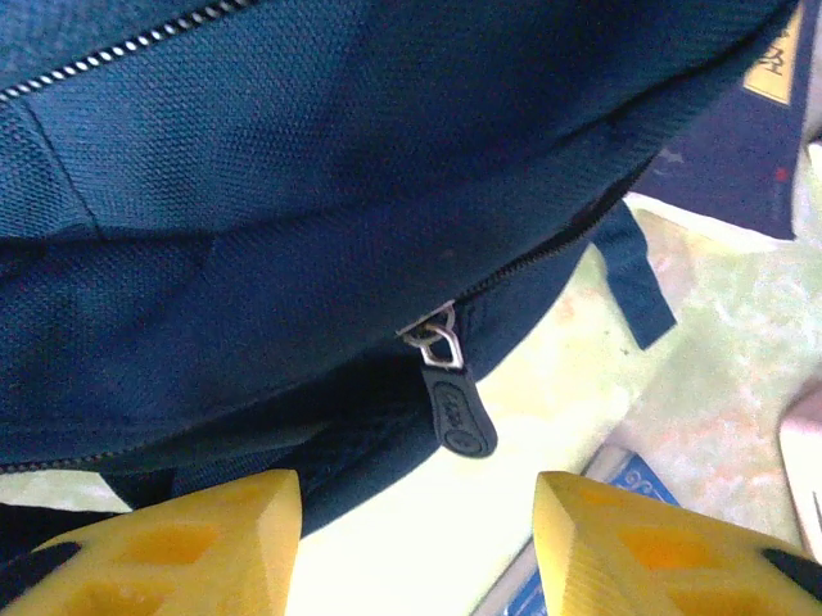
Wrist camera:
If the bag at (252,191) gets towed away from the middle of the image, which side goes first, left or right?
(1) right
(2) left
2

Measuring sideways from the bag at (252,191), which edge of the frame, right or left, could a ruler reach in the shortest distance?
(1) right
(2) left
2

